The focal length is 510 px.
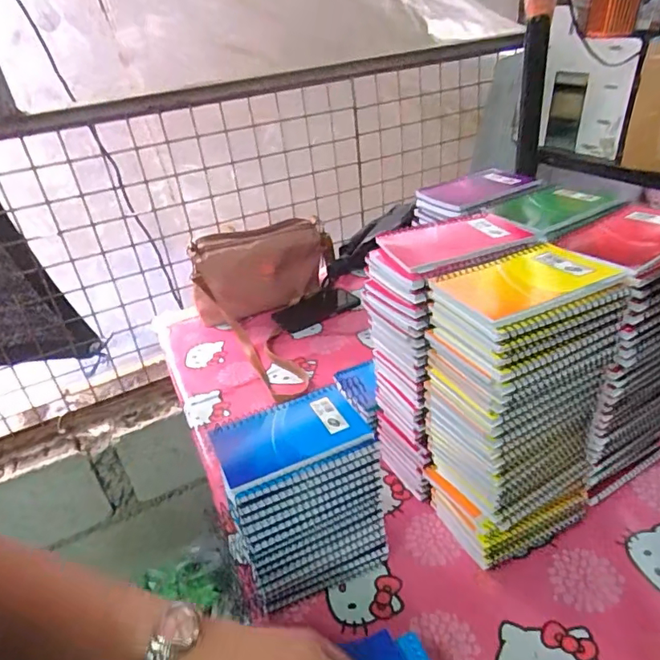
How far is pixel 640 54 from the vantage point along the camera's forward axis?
35.93 inches

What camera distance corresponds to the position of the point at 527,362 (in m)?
0.383

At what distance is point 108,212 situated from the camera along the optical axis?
92.7 cm

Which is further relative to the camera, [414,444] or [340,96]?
[340,96]

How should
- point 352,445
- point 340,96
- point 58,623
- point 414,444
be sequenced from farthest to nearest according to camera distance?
point 340,96
point 414,444
point 352,445
point 58,623

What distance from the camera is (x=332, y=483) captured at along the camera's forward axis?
0.442 metres

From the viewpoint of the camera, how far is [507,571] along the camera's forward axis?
0.494m

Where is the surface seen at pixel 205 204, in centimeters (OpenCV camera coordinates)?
(-24.1, -24.3, 99.0)

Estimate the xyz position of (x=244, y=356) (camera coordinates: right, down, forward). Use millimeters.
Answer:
(-145, 45, 855)

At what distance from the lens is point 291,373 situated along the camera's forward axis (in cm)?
80.5

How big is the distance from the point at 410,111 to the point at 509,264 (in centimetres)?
80.2

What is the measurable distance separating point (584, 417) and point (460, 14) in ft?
4.155

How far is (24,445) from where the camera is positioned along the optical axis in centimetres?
101.1

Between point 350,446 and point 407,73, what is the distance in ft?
2.973

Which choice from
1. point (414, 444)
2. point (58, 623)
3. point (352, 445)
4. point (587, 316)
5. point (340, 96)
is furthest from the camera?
point (340, 96)

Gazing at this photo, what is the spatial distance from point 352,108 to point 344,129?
0.137ft

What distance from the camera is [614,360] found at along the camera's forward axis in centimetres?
44.2

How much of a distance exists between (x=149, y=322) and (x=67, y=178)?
11.90 inches

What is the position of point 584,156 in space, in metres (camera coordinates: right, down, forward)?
(0.536, -0.364, 1.079)

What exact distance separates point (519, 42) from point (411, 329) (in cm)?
100.2

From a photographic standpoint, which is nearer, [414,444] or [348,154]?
[414,444]

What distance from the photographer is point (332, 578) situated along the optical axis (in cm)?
49.0
